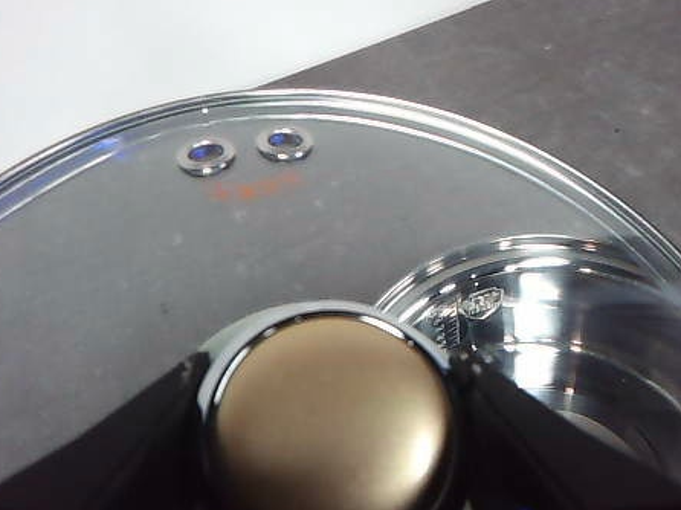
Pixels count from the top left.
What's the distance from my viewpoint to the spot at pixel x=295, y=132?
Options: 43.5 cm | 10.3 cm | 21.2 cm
21.2 cm

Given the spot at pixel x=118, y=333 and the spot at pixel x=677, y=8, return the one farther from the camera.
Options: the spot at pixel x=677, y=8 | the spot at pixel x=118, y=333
the spot at pixel x=677, y=8

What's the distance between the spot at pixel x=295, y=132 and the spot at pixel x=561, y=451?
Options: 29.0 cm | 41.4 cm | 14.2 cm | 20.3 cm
14.2 cm

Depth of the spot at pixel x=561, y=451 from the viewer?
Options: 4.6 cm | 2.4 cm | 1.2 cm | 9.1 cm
9.1 cm

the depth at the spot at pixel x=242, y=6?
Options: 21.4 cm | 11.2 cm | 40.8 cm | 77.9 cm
77.9 cm

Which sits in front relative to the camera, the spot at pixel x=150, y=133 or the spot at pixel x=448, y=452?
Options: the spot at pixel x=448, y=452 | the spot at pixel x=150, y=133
the spot at pixel x=448, y=452

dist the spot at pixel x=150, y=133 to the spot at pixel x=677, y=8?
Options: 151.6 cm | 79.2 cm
79.2 cm

